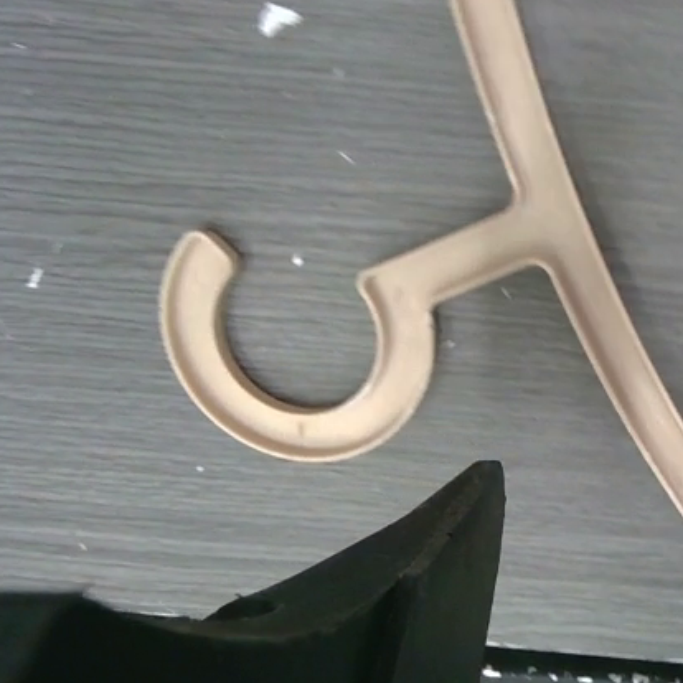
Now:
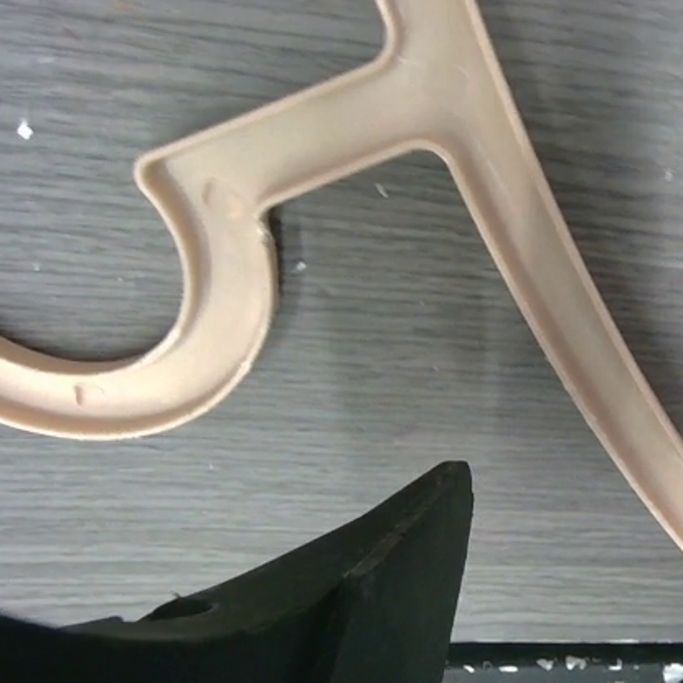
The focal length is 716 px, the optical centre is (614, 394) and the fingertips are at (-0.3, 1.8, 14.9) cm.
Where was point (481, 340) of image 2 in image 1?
[570, 397]
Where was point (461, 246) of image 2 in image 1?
[557, 330]
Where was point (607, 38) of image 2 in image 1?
[654, 192]
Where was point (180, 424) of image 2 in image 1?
[359, 454]
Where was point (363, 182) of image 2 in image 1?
[495, 287]
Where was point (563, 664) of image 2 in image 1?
[630, 679]
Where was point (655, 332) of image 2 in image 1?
out of view
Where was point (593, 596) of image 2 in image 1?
[654, 615]
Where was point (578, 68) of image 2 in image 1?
[636, 211]
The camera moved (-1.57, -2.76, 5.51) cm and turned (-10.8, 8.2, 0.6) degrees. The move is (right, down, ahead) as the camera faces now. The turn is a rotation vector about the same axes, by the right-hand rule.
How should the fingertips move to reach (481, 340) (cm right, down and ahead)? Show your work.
In image 1: (570, 397)
Lens distortion: small
Without the rotation = (570, 397) rotated by (10.8, -8.2, -0.6) degrees = (463, 260)
Parallax in y = 260 - 340 = -80 px
Pixels from centre = 260 - 394 = -134 px
Depth = (focal length · move down - pixels from centre · move ahead) / parallax = (716 · (-2.76) - (-134) · 5.51) / (-80) = (-1976.16 - (-738.34)) / (-80) = -1237.82 / (-80) = 15.5 cm
Right of the camera = (x - centre x) · depth / focal length = (481 - 614) · 15.5 / 716 = -2.9 cm
Down from the camera = (y - centre y) · depth / focal length = (340 - 394) · 15.5 / 716 = -1.2 cm
Offset = (right, down, depth) - fingertips = (-2.9, -1.2, 15.5) - (-0.3, 1.8, 14.9) = (-2.6, -3.0, 0.6) cm
Between the fingers? no
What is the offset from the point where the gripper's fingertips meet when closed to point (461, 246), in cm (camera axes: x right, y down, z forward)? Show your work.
In image 1: (557, 330)
Lens distortion: small
Without the rotation = (557, 330) rotated by (10.8, -8.2, -0.6) degrees = (446, 188)
Parallax in y = 188 - 246 = -58 px
Pixels from centre = 188 - 394 = -206 px
Depth = (focal length · move down - pixels from centre · move ahead) / parallax = (716 · (-2.76) - (-206) · 5.51) / (-58) = (-1976.16 - (-1135.06)) / (-58) = -841.1 / (-58) = 14.5 cm
Right of the camera = (x - centre x) · depth / focal length = (461 - 614) · 14.5 / 716 = -3.1 cm
Down from the camera = (y - centre y) · depth / focal length = (246 - 394) · 14.5 / 716 = -3.0 cm
Offset = (right, down, depth) - fingertips = (-3.1, -3.0, 14.5) - (-0.3, 1.8, 14.9) = (-2.8, -4.8, -0.4) cm
Between the fingers? no
